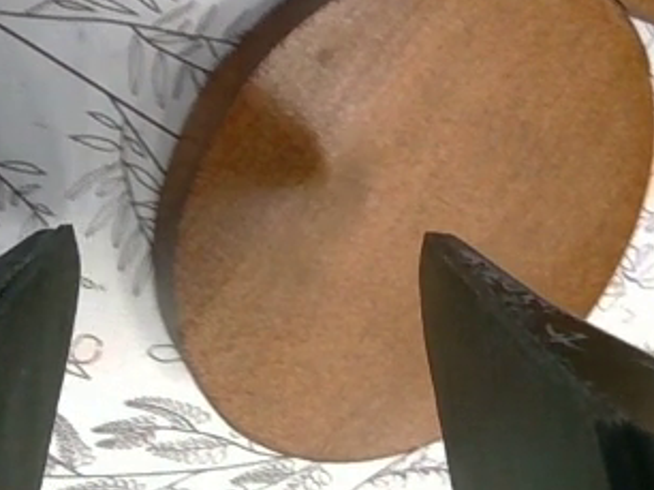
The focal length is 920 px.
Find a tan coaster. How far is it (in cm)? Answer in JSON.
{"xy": [426, 103], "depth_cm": 16.6}
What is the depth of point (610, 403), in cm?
7.9
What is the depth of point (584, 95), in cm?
18.2
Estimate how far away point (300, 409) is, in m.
0.18
